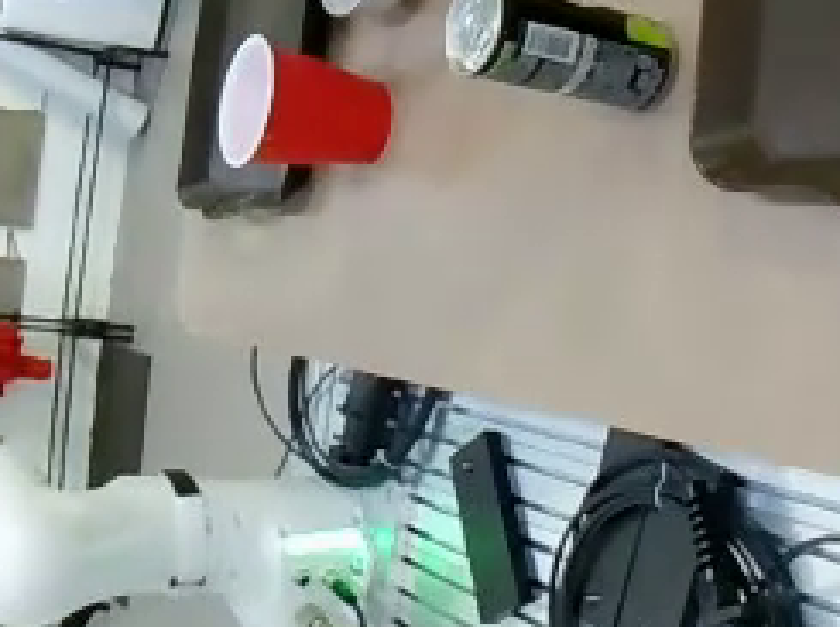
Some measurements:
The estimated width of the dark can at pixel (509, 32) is 4.6 cm.
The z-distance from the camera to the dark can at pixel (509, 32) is 58.7 cm.
